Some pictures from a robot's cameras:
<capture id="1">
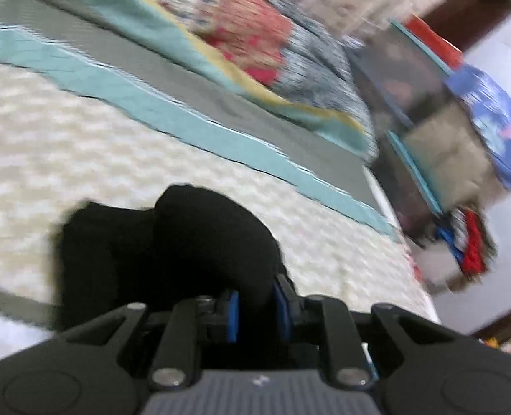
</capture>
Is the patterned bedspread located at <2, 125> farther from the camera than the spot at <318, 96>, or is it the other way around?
spot at <318, 96>
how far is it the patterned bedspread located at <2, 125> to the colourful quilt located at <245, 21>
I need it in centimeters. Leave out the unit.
53.6
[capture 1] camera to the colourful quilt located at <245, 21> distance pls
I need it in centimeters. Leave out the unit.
59.2
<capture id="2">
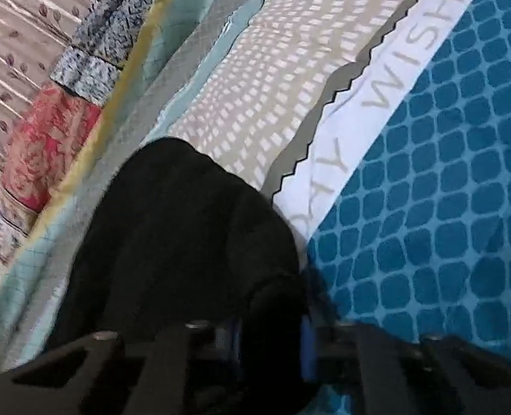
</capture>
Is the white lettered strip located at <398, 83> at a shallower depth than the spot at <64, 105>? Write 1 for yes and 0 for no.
1
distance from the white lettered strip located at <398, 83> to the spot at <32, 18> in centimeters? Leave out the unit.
141.7
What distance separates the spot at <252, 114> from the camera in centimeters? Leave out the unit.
26.6
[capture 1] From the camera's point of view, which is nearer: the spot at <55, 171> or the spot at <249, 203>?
spot at <55, 171>
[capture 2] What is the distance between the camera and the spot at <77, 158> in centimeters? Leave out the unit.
64.2
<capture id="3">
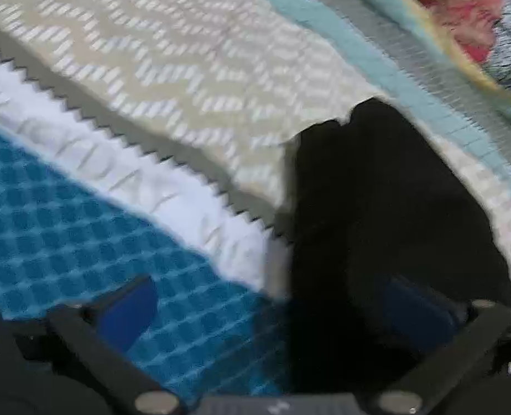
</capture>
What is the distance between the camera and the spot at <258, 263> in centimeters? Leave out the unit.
22.5
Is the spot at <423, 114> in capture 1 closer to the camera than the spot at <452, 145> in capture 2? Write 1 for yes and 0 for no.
0
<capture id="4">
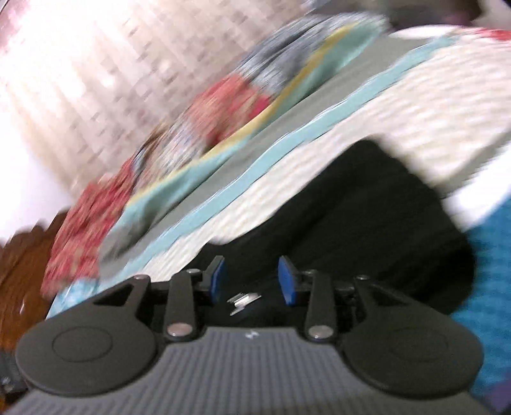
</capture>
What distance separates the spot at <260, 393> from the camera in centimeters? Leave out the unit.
3.6
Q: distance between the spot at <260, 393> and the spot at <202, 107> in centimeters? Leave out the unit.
76.8
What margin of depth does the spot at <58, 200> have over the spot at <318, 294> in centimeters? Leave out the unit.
117.5
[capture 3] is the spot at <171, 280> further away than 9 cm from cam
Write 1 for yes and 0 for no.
1
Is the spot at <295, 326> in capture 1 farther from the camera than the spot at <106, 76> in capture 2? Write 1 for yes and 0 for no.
0
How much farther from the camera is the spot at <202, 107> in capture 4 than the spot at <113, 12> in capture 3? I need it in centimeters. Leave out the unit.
45.3
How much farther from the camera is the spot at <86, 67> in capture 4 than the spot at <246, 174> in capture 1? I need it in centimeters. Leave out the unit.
51.8
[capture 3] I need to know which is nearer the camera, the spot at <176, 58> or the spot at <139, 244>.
spot at <139, 244>
